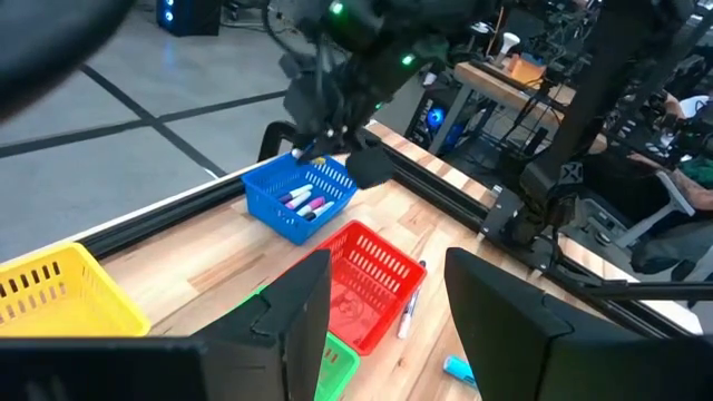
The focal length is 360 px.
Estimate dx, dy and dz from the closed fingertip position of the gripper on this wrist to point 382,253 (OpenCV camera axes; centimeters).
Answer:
(2.0, 4.3, 34.7)

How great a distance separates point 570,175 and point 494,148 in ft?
7.183

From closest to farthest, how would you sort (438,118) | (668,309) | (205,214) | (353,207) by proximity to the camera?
(205,214), (353,207), (668,309), (438,118)

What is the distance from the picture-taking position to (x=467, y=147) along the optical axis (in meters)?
2.492

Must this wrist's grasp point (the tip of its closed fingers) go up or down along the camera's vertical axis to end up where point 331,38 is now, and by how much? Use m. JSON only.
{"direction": "up", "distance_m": 0.175}

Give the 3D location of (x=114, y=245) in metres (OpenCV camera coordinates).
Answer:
(-0.260, 0.044, 0.381)

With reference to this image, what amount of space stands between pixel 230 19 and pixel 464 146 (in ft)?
9.298

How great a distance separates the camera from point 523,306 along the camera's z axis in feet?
0.227

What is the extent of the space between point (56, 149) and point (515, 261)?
76.73 inches

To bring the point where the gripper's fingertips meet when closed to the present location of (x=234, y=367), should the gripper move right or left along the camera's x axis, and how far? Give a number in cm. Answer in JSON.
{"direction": "left", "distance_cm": 2.4}

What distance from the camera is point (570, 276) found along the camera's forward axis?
0.595 meters

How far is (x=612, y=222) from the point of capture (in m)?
1.884

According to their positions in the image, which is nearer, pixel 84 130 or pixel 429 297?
pixel 429 297

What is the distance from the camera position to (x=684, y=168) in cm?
159.9

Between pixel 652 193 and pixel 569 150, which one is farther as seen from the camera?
pixel 652 193

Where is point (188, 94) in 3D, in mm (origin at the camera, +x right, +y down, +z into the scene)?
(-1138, -739, 2404)

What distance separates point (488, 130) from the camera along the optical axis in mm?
2770

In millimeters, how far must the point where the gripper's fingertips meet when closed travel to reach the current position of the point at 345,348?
236

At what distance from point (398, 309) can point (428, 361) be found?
0.267 feet

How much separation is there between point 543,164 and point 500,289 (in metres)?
0.529

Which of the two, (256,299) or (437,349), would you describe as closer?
(256,299)

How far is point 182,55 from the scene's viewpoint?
283.7 cm

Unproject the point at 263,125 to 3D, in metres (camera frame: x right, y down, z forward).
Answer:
(-0.638, -0.529, 2.415)

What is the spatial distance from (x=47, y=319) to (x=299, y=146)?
0.931ft

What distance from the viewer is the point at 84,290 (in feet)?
1.046

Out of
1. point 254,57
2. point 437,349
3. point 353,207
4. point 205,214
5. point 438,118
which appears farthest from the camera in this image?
point 254,57

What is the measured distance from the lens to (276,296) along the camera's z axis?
0.239ft
